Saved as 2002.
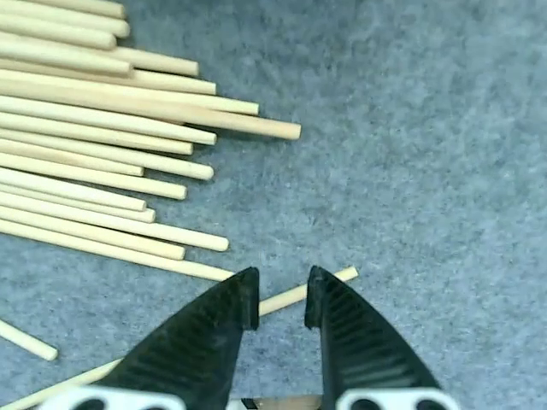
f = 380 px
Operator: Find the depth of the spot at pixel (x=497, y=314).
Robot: 16.8 centimeters
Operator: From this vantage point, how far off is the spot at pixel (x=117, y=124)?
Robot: 13.9 centimeters
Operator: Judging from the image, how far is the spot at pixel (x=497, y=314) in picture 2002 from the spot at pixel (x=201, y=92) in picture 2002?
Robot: 15.4 centimeters
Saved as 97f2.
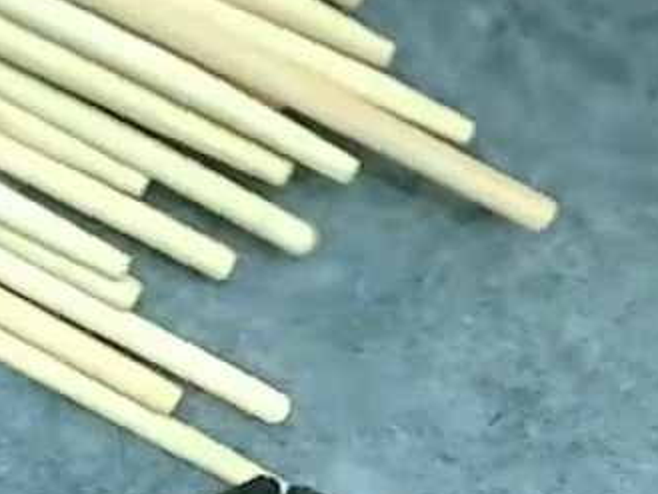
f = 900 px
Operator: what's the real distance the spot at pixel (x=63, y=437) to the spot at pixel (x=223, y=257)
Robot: 4.7 centimeters
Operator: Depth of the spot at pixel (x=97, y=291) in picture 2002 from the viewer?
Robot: 17.0 centimeters
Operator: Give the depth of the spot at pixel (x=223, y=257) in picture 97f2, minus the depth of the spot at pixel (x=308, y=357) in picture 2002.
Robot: -3.0 centimeters
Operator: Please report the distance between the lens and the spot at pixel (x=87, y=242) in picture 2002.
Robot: 15.8 centimeters
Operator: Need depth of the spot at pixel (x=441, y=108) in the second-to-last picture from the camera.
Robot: 14.1 centimeters
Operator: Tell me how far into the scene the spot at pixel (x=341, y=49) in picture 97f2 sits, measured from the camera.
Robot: 13.6 centimeters
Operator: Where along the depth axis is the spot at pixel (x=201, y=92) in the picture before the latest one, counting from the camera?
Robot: 13.8 centimeters
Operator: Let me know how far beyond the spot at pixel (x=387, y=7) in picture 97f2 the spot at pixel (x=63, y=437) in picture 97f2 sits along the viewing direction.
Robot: 2.2 centimeters
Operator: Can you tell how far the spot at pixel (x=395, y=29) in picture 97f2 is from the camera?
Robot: 13.8 centimeters
